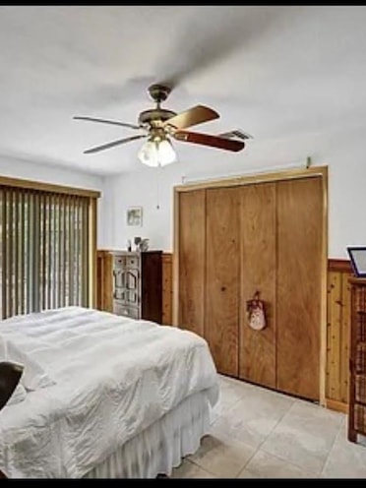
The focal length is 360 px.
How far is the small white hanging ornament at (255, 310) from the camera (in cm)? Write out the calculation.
Opposite edges: (254, 292), (260, 330)
Actual size: about 38.5 cm
Apparent size = sqrt((260 - 254)^2 + (330 - 292)^2) = 38 px
Depth = focal length * actual size / apparent size = 360 * 38.5 / 38 = 364.7 cm
